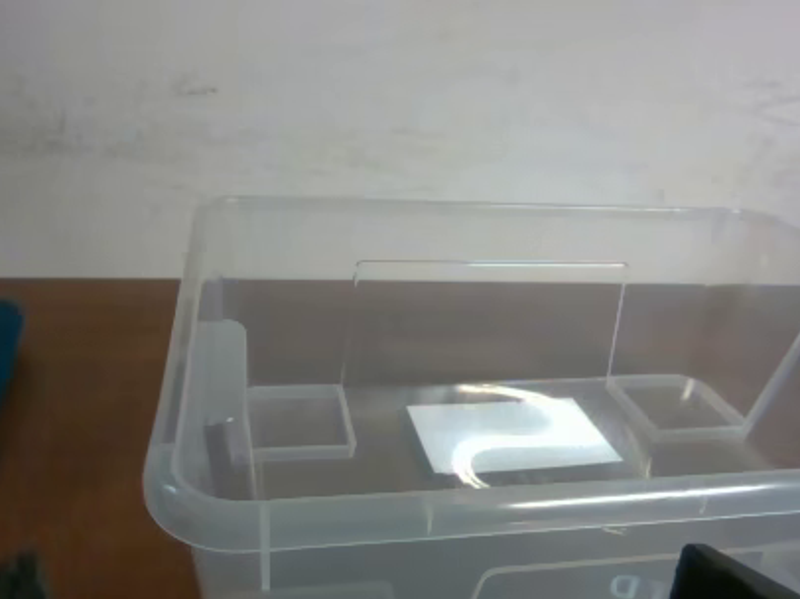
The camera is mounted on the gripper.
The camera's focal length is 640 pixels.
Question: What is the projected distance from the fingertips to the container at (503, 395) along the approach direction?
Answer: ~13.0 in

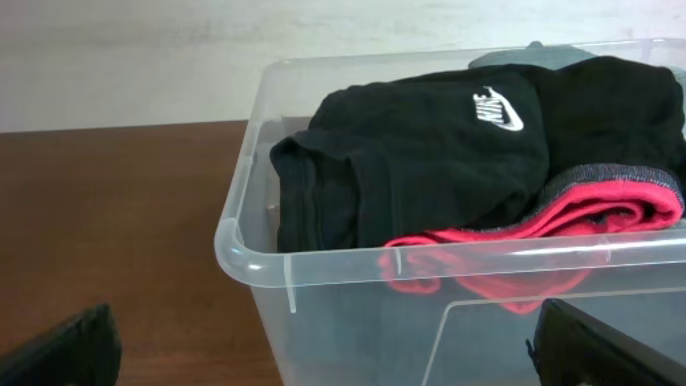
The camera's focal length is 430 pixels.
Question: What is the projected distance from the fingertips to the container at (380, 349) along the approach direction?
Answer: ~3.1 in

